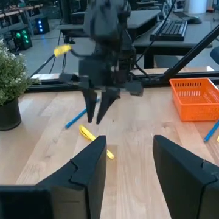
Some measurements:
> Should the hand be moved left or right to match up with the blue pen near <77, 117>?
left
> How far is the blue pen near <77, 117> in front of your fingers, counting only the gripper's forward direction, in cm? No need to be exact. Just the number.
40
